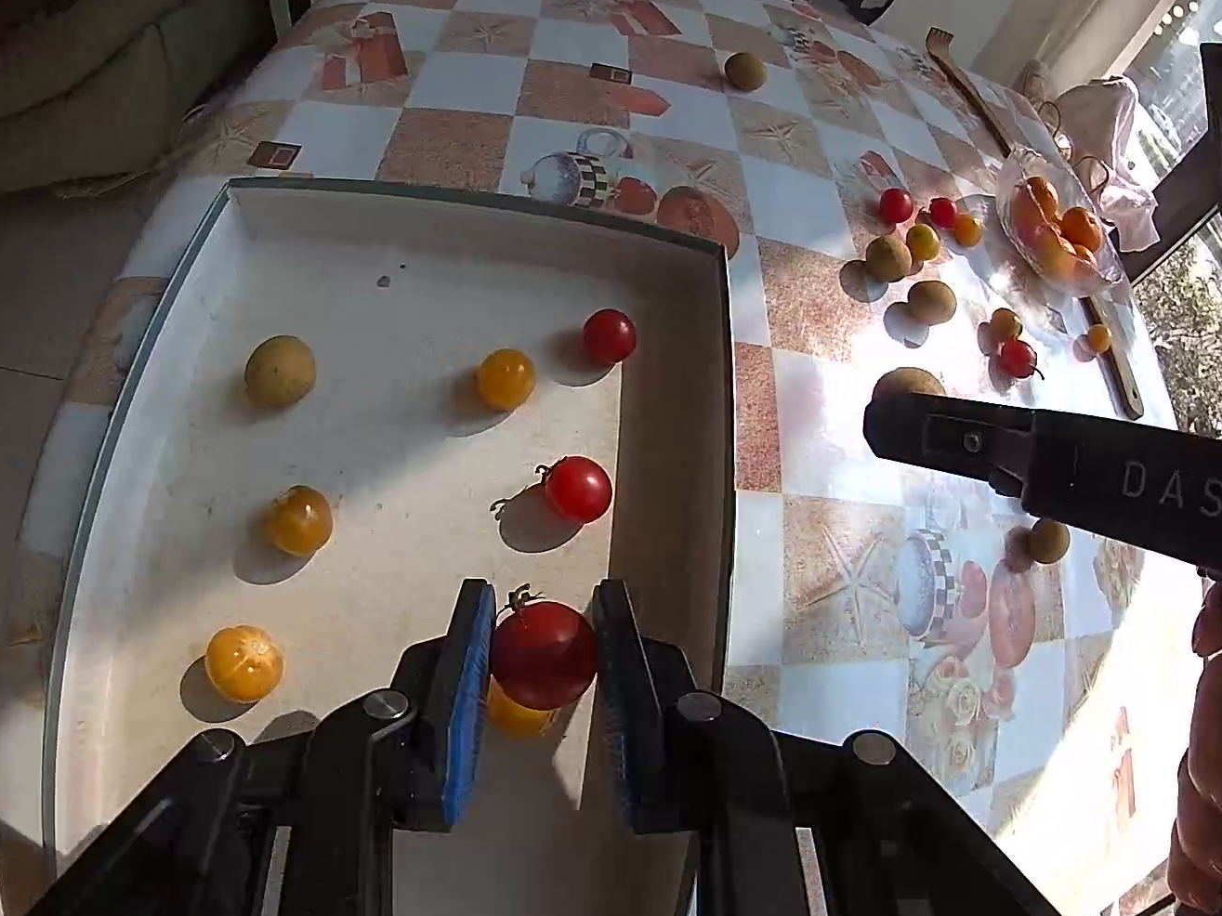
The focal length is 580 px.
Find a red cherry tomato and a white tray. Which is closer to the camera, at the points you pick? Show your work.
Red cherry tomato: pixel (577, 487), depth ≈ 18.0 cm
White tray: pixel (536, 910), depth ≈ 14.5 cm
Depths: 14.5 < 18.0
Closer to the camera: white tray
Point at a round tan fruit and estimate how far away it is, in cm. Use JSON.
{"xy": [278, 370], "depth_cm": 18.0}
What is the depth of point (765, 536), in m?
0.203
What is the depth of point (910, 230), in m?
0.262
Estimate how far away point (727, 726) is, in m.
0.074
